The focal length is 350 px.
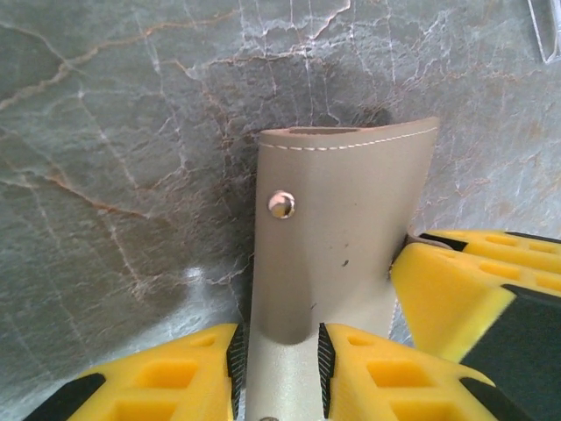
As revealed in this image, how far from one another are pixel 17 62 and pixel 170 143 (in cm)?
3.1

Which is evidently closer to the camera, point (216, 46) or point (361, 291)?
point (216, 46)

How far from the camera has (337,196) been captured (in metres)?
0.09

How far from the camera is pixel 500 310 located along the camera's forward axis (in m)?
0.08

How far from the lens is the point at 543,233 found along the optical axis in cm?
30.9

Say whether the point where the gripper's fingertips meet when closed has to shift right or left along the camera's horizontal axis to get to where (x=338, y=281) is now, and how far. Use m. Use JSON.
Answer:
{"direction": "right", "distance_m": 0.017}

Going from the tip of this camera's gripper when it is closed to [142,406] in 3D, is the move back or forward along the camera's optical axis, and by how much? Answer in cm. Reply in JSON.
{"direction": "back", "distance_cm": 3.6}

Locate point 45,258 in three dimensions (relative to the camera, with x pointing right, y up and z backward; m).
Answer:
(-0.050, -0.010, -0.074)

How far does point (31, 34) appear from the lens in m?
0.06

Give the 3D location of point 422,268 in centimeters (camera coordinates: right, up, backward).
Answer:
(4.6, -1.8, -10.9)

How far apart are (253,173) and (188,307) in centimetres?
4.4

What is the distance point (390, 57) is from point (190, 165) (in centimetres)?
7.7

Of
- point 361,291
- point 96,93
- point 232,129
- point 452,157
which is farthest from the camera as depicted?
point 452,157

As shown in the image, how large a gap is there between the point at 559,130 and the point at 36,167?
30.2 centimetres

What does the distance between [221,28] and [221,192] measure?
0.04 m

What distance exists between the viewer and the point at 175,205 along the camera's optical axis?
8.8cm

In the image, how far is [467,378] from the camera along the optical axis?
6.2 cm

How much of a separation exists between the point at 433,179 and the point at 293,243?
101 mm

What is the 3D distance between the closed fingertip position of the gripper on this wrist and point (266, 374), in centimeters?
2.2

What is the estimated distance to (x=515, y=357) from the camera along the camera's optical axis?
83 mm

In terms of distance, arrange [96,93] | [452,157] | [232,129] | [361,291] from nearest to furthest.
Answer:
[96,93] → [232,129] → [361,291] → [452,157]

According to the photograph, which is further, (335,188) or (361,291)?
(361,291)

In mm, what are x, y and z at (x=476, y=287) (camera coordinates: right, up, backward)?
(51, -19, -88)

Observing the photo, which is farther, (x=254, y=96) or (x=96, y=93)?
(x=254, y=96)

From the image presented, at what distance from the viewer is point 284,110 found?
0.10m

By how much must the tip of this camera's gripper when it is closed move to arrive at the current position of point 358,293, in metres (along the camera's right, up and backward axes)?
(0.026, 0.008, -0.019)

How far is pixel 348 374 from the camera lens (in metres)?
0.06
